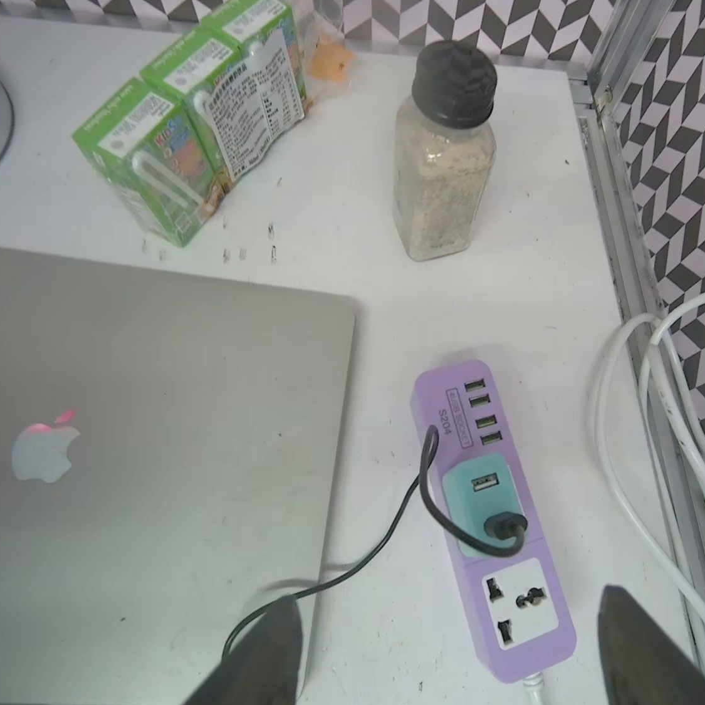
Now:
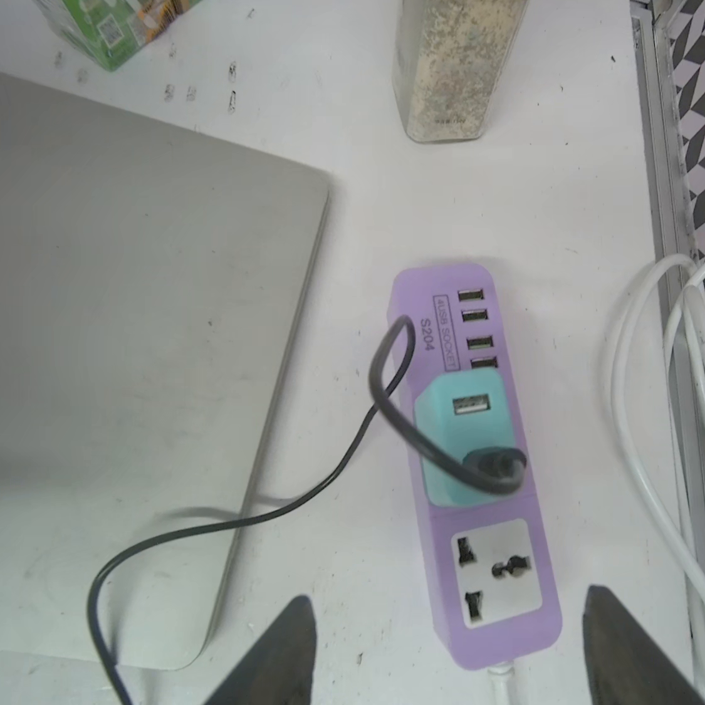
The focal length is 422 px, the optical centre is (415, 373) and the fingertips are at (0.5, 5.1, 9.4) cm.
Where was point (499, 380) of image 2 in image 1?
[503, 459]
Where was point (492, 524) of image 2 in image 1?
[512, 565]
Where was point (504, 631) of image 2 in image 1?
[531, 649]
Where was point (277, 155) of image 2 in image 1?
[312, 290]
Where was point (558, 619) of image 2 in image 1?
[573, 634]
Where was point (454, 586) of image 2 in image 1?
[488, 617]
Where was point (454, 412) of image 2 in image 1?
[473, 489]
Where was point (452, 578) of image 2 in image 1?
[485, 611]
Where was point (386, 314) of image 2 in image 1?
[410, 405]
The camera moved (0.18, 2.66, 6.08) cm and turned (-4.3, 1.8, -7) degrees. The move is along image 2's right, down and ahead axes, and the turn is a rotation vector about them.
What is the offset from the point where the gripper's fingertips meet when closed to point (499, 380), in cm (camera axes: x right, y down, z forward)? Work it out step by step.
In image 1: (503, 459)
Lens distortion: small, but non-square pixels can throw off triangulation
Depth ≈ 14.7 cm
Right of the camera = (x - centre x) × depth / focal length = (499 - 415) × 14.7 / 422 = 2.9 cm
Down from the camera = (y - centre y) × depth / focal length = (380 - 373) × 14.7 / 422 = 0.2 cm
Offset = (right, down, depth) - fingertips = (2.9, 0.2, 14.7) - (0.5, 5.1, 9.4) = (2.4, -4.9, 5.3) cm
Would the fingertips close on that exact spot? no
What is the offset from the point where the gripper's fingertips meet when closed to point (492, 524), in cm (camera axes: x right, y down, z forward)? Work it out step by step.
In image 1: (512, 565)
Lens distortion: small, but non-square pixels can throw off triangulation
Depth ≈ 17.0 cm
Right of the camera ≈ 3.1 cm
Down from the camera ≈ 5.7 cm
Offset = (right, down, depth) - fingertips = (3.1, 5.7, 17.0) - (0.5, 5.1, 9.4) = (2.6, 0.6, 7.6) cm
Would the fingertips close on that exact spot? no
